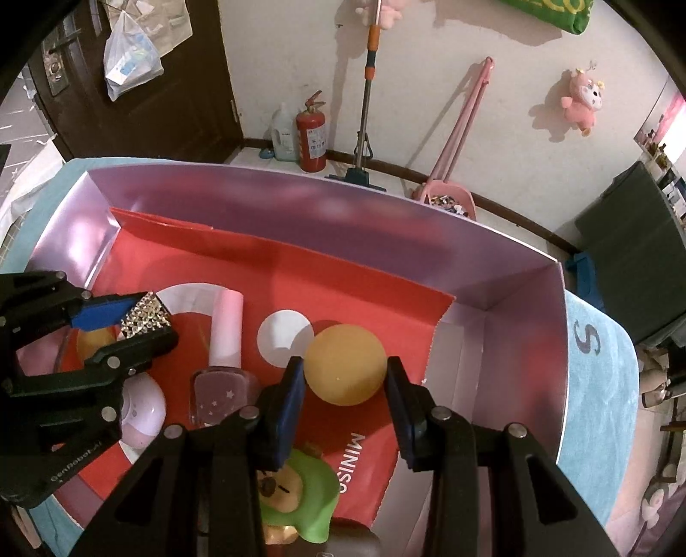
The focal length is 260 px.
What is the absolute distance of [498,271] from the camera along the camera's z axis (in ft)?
0.36

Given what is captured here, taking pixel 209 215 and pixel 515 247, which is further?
pixel 209 215

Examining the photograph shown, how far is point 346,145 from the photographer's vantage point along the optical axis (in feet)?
3.56

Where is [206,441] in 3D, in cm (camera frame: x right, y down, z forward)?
(-4.2, 4.4, 6.4)

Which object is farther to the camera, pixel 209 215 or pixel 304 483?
pixel 209 215

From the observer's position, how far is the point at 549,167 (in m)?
0.76

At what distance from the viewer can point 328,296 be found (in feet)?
0.47

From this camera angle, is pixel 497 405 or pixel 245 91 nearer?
pixel 497 405

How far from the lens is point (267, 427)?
7.2cm

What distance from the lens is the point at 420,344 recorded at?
0.14 metres

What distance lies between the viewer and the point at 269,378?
0.428ft

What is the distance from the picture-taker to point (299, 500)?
0.253ft

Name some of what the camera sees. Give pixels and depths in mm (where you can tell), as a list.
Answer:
- teal starred cloth (600, 386)
- small orange disc (92, 343)
- orange-yellow ball (345, 364): 109 mm
- cylinder (146, 319): 117 mm

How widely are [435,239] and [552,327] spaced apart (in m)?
0.07

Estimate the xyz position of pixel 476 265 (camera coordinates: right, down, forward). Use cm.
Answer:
(6.2, -1.5, 11.1)

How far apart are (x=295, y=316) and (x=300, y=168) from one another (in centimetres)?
121.4

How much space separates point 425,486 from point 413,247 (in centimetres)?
12.7

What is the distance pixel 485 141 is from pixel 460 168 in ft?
0.62
